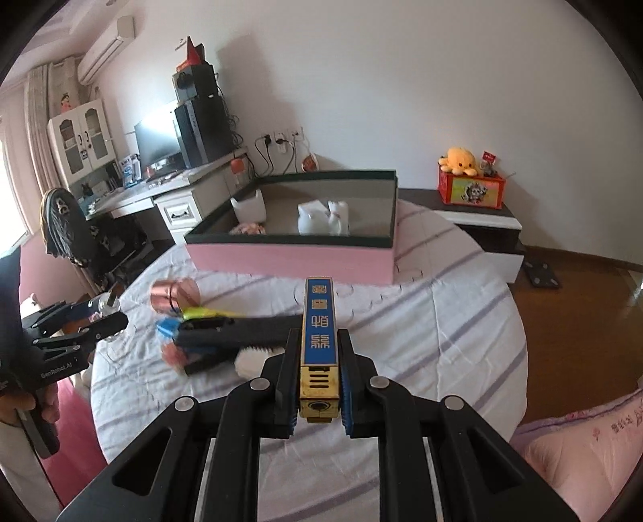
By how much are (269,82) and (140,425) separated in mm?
1483

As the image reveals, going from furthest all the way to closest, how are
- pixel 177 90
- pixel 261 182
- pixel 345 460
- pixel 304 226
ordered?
pixel 177 90, pixel 261 182, pixel 304 226, pixel 345 460

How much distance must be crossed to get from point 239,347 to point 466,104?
4.572 ft

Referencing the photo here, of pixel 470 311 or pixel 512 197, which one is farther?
pixel 512 197

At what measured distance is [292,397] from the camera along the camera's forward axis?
71 millimetres

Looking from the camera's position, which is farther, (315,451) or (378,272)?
(378,272)

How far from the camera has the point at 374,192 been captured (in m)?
0.424

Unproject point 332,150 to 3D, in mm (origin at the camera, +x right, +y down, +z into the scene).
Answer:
(89, -675, 1229)

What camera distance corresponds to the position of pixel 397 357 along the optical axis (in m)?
0.187

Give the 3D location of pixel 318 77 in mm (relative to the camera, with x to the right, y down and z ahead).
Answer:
(8, -1014, 973)

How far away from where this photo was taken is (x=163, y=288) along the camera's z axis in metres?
0.254

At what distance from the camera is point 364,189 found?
426mm

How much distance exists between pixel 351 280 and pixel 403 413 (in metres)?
0.210

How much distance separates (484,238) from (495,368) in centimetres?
103.6

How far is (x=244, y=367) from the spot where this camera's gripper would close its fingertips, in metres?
0.089

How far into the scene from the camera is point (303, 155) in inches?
50.64

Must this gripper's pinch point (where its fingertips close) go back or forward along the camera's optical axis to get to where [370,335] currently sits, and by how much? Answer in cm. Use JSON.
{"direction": "forward", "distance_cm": 8.2}

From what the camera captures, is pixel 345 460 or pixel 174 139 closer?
pixel 345 460

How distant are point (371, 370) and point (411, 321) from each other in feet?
0.469

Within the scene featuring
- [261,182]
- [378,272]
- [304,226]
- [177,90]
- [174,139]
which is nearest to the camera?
[378,272]

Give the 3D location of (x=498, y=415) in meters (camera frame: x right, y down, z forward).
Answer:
(0.136, 0.105, 0.124)

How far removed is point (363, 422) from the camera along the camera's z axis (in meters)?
0.064

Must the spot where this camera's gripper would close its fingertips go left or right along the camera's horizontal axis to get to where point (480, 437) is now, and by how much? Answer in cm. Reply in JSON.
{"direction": "right", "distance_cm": 4.5}

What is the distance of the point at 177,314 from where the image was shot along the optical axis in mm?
258

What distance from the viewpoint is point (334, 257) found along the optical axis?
0.843 feet

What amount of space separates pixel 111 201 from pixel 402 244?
2.035 metres

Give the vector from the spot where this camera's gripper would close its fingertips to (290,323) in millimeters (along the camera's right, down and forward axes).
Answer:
(-22, 3, 71)
